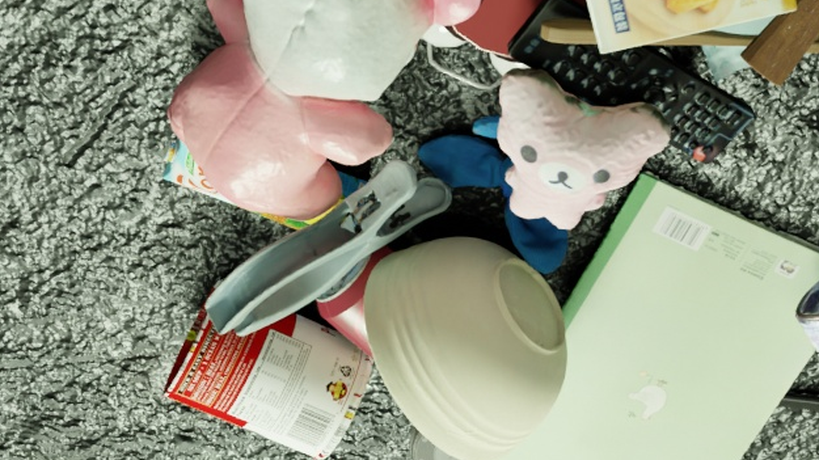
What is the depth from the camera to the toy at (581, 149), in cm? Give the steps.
Edges: (494, 138), (669, 138)
True size across the view ≈ 9.9 cm
Size in pixels = 669 − 494 = 175 px
Focal length ≈ 1200 px
Distance = focal length × true size / size in pixels = 1200 × 9.9 / 175 = 67.9 cm
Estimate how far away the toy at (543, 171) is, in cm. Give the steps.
Edges: (652, 107), (517, 252)
True size across the view ≈ 12.3 cm
Size in pixels = √((652 − 517)² + (252 − 107)²) = 198 px
Distance = focal length × true size / size in pixels = 1200 × 12.3 / 198 = 74.5 cm
